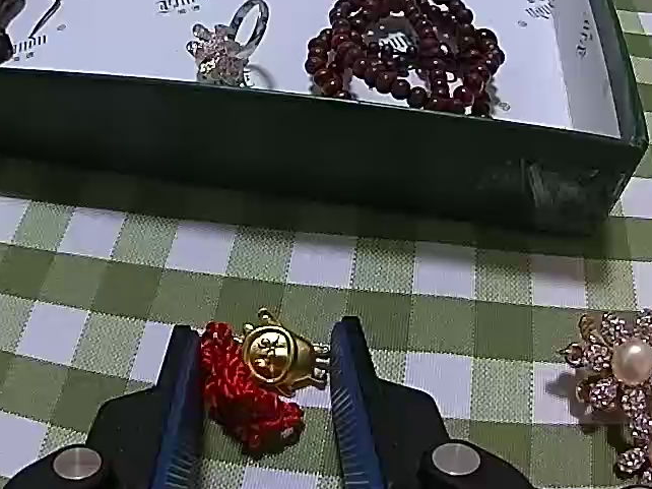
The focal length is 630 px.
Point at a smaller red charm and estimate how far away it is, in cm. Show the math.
Location: (256, 414)
Edge pixels: (199, 347), (285, 445)
Size in the image = sqrt((285 - 199)**2 + (445 - 347)**2) = 130 px
Physical size ~ 2.6 cm
Depth = focal length * physical size / size in the image = 630 * 2.6 / 130 = 12.6 cm
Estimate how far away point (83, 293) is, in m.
0.142
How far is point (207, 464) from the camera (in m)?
0.115
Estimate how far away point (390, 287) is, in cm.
13.9
